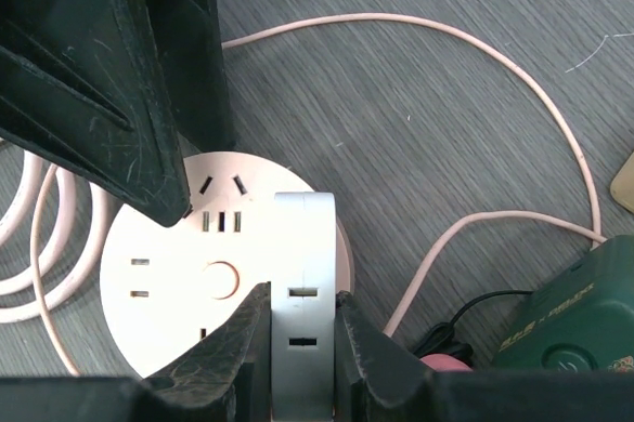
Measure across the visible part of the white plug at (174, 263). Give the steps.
True span ≈ 9.4 cm
Edge pixels: (105, 317), (292, 173)
Span in the image = √((292 − 105)² + (317 − 173)²) = 236 px
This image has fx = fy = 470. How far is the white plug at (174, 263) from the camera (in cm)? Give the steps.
Distance from the camera = focal length × true span ÷ span in the image = 470 × 9.4 ÷ 236 = 18.7 cm
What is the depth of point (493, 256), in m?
0.210
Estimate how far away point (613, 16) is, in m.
0.230
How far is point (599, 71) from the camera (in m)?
0.225
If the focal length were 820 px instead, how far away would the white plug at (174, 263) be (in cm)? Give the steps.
Distance from the camera = focal length × true span ÷ span in the image = 820 × 9.4 ÷ 236 = 32.7 cm
